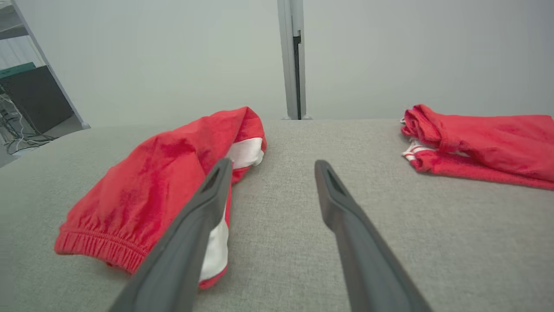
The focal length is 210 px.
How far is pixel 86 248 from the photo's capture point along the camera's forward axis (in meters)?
0.147

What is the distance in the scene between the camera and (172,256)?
59 millimetres

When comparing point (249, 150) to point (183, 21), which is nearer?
point (249, 150)

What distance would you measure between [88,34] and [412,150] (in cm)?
101.9

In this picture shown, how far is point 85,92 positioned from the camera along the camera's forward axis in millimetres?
857

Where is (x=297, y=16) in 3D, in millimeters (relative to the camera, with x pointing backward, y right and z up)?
(-563, 60, 369)

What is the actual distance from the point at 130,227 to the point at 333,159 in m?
0.234

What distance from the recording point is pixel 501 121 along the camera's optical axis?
280mm

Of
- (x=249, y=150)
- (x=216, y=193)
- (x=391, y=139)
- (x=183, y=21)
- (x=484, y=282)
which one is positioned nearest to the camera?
(x=216, y=193)

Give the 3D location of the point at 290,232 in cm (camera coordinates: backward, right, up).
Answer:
(-20.1, 1.4, -7.6)

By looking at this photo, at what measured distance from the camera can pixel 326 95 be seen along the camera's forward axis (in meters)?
0.665

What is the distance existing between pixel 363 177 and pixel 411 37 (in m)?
0.494

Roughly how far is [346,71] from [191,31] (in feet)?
1.569

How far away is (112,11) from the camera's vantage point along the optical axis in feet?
2.118

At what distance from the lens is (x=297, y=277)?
168 millimetres

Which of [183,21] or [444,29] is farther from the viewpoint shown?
[183,21]

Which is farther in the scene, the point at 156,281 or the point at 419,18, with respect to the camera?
the point at 419,18

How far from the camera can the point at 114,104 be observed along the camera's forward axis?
85.9 cm

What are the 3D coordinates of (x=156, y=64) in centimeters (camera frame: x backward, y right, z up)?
(-72.0, -41.2, 30.5)

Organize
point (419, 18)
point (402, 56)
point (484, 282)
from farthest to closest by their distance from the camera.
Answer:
1. point (402, 56)
2. point (419, 18)
3. point (484, 282)

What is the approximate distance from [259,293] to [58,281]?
0.645ft

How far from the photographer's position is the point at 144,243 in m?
0.154

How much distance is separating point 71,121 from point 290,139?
2200mm
